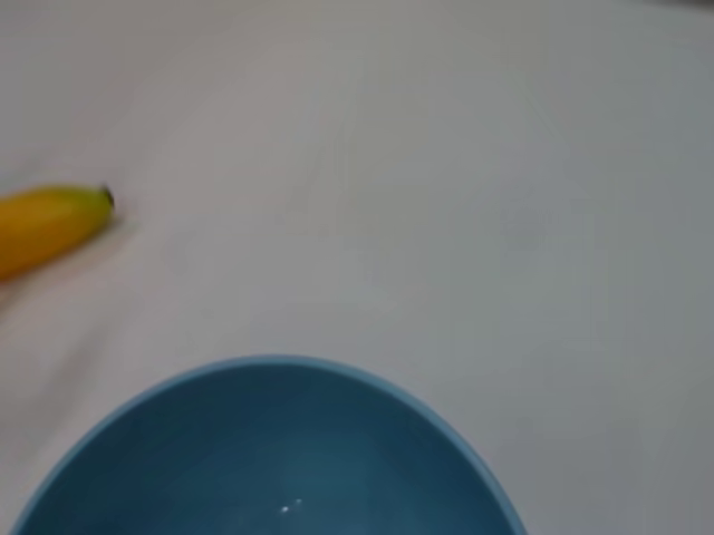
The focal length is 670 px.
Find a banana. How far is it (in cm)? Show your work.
Location: (48, 220)
Endpoints: (41, 188), (61, 254)
Apparent size = √((61 - 41)² + (254 - 188)²) = 69 px
Physical size ≈ 3.7 cm
Distance = focal length × physical size / apparent size = 670 × 3.7 / 69 = 35.9 cm
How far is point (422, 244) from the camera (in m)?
0.362
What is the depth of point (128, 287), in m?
0.371
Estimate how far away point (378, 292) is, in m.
0.344
